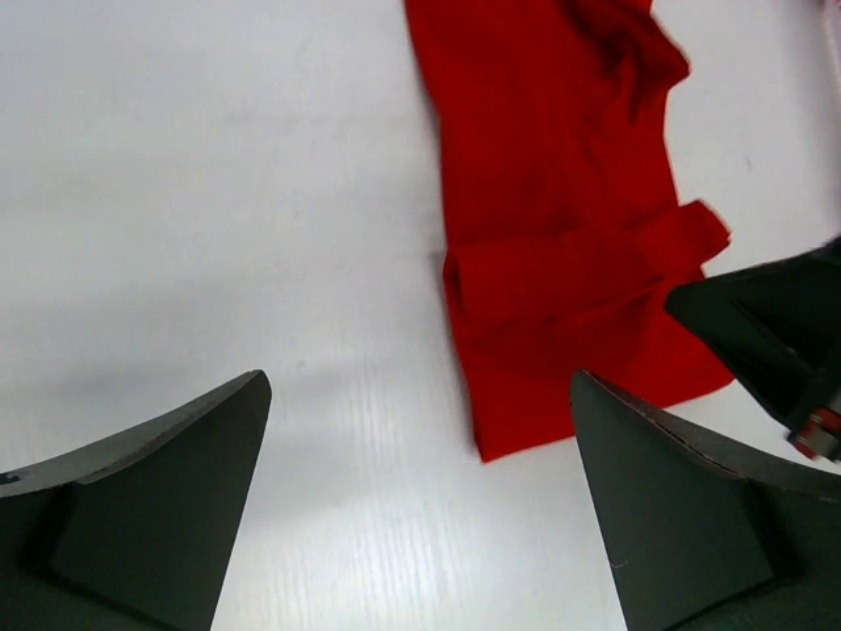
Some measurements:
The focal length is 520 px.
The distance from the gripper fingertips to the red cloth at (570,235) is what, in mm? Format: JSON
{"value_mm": 232}

